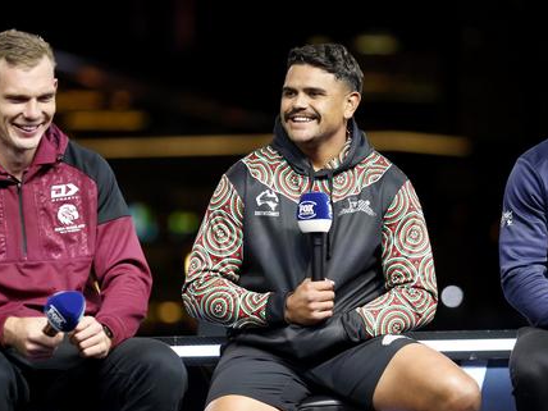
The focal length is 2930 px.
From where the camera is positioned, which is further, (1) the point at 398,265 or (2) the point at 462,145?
(2) the point at 462,145

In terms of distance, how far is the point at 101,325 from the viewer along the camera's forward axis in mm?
8814

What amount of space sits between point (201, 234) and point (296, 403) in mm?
847

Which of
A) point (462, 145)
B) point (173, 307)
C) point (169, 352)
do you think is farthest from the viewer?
point (462, 145)

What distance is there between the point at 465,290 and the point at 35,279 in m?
19.8

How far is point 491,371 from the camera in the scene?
1029 centimetres

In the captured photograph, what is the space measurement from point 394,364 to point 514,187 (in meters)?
1.32

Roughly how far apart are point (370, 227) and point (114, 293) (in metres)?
0.88

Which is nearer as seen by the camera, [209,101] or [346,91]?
[346,91]

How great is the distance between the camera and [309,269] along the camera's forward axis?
9.37m

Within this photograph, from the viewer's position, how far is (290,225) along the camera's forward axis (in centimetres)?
942

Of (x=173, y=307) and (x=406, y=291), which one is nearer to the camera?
(x=406, y=291)

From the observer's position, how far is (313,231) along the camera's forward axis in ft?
28.3

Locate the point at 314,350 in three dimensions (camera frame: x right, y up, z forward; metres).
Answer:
(0.13, -0.45, 9.09)

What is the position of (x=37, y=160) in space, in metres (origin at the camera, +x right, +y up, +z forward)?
(-0.75, 0.14, 9.33)

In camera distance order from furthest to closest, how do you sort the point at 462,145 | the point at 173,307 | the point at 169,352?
1. the point at 462,145
2. the point at 173,307
3. the point at 169,352

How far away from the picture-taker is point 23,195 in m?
9.28

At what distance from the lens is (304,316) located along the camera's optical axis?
8.91m

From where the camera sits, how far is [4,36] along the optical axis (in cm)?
923

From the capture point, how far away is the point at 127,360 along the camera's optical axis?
8.79 metres

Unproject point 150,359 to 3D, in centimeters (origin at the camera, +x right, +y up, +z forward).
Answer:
(-37, -46, 873)

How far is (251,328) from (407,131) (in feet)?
91.7

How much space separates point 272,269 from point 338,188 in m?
0.37
